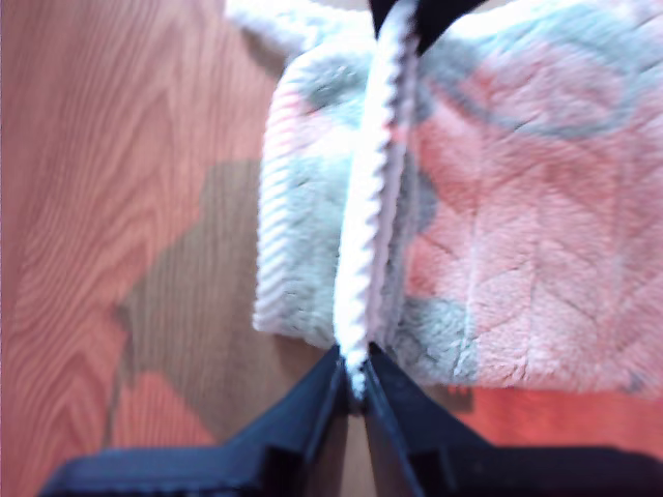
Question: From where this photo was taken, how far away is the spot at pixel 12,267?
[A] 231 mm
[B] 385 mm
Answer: [A]

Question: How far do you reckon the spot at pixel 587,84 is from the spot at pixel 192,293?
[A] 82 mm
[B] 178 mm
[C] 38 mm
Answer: [B]

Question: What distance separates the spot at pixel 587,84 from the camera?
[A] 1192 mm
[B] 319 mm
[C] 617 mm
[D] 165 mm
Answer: [D]

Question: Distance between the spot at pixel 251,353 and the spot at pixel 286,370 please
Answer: 17 mm

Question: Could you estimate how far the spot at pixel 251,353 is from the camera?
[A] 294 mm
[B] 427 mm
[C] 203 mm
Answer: [C]

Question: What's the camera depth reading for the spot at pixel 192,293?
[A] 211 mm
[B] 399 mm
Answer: [A]

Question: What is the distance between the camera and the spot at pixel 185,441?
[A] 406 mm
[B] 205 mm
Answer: [B]

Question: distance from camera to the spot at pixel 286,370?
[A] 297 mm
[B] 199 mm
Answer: [B]

